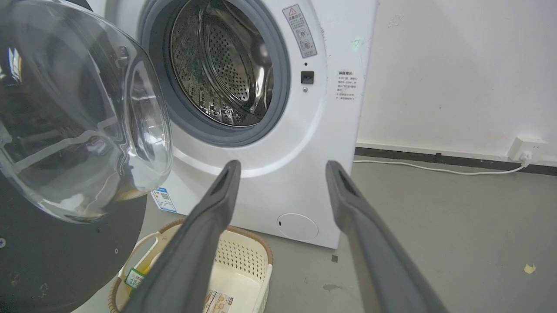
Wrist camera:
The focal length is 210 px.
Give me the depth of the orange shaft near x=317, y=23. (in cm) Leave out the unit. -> orange shaft not found
Give a pixel on the machine, and its distance along the optical axis in cm. -> x=304, y=173, 46.8cm
